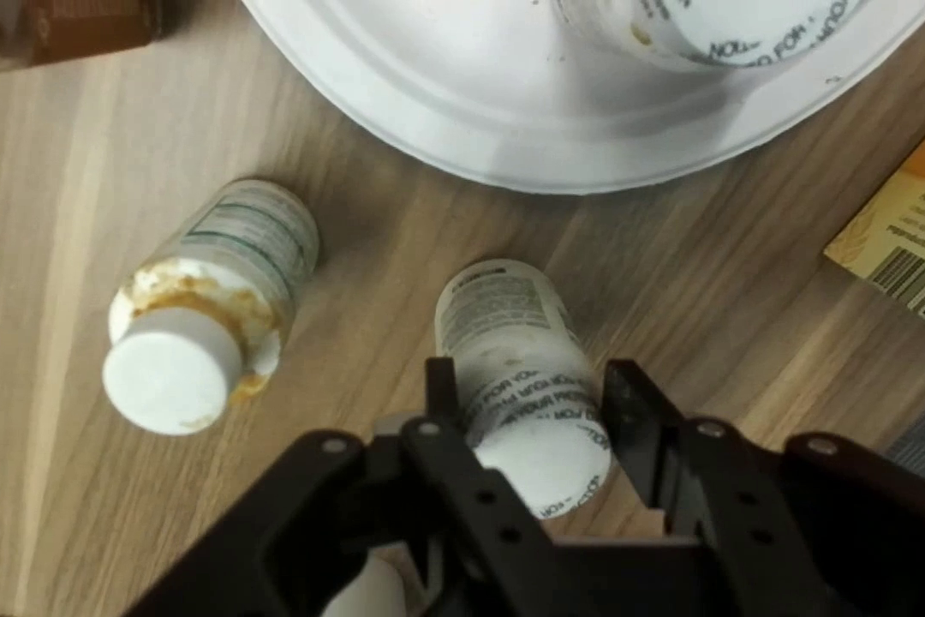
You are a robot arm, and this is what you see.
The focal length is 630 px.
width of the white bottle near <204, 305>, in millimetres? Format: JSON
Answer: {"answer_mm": 39}
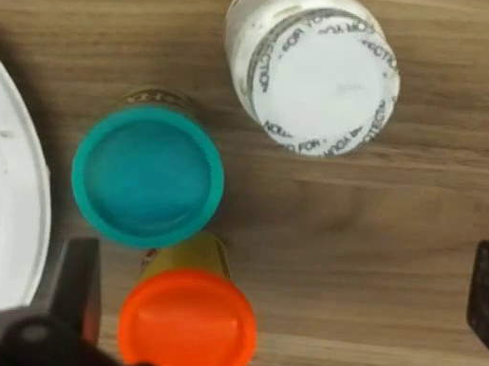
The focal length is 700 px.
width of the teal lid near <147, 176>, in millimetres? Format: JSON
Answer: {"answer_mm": 50}
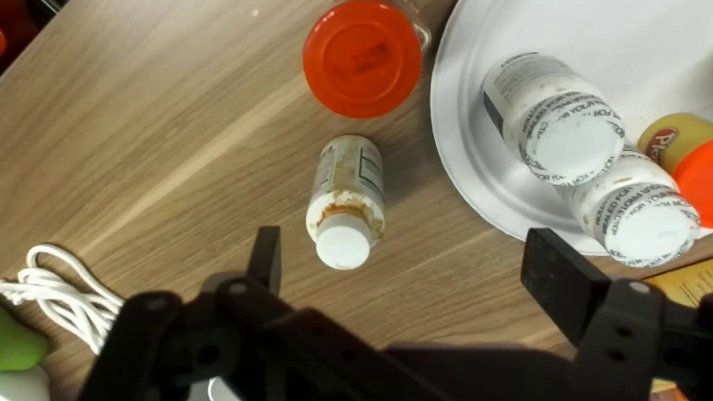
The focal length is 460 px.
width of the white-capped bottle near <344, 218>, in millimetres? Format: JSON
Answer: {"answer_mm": 38}
